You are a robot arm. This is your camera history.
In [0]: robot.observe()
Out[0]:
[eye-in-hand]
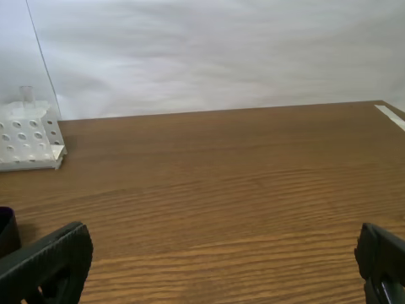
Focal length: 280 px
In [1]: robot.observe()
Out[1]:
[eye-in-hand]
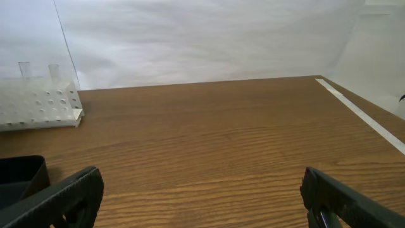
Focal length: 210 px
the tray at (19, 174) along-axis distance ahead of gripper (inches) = 5
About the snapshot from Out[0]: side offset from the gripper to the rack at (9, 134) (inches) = left 13
